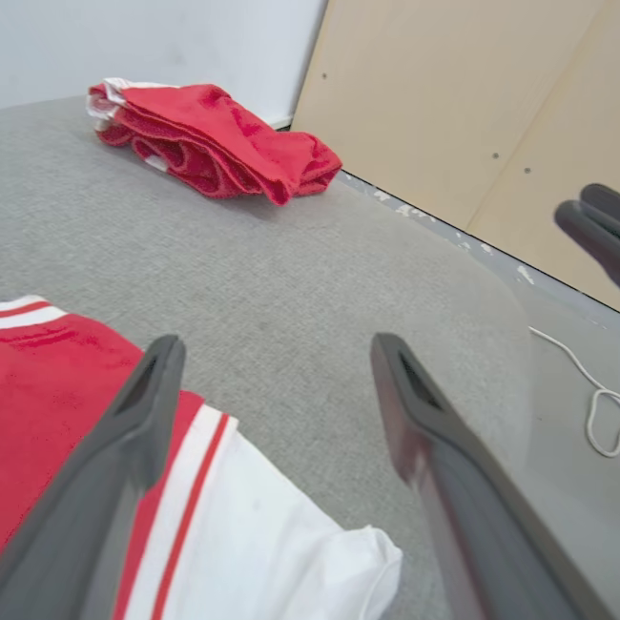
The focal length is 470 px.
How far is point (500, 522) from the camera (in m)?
0.06
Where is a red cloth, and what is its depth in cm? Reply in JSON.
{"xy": [184, 125], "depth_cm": 32.9}
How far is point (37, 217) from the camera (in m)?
0.28
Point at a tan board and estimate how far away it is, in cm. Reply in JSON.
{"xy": [455, 22], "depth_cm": 107.8}
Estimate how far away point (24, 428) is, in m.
0.15
